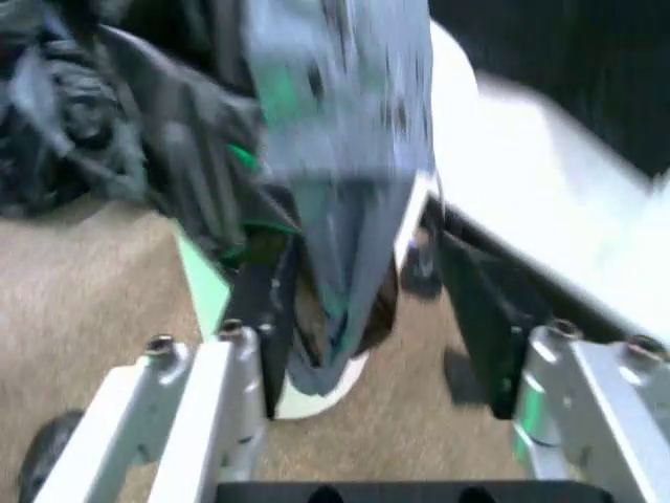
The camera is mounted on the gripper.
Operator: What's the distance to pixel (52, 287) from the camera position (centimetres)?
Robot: 42.8
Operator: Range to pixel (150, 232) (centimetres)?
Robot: 49.4
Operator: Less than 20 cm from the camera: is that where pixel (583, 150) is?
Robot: no
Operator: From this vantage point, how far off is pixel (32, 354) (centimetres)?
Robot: 38.2
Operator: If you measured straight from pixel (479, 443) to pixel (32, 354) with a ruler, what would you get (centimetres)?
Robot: 50.5
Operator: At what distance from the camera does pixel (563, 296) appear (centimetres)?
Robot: 46.1
